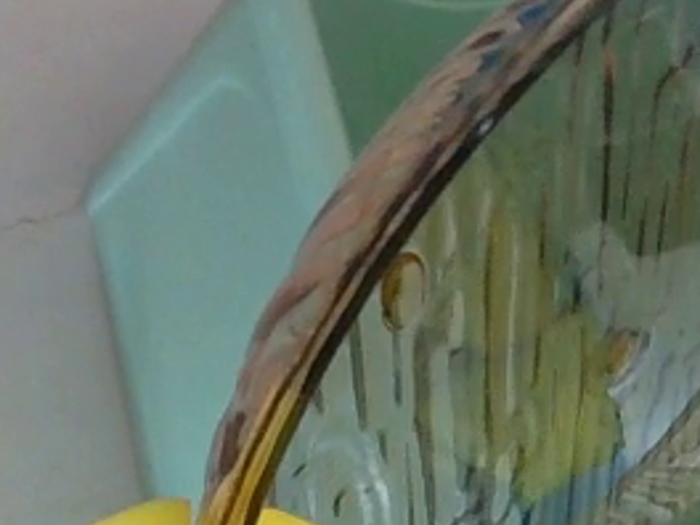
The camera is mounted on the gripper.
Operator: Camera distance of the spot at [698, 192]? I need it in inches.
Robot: Roughly 6.0 inches.
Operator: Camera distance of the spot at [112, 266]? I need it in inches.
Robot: Roughly 17.2 inches.
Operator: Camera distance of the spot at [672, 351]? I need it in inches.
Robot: Roughly 6.6 inches.
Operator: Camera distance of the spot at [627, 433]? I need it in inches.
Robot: Roughly 6.6 inches.
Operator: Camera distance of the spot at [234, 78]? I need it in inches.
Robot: Roughly 13.4 inches.
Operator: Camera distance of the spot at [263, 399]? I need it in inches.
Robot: Roughly 3.0 inches.
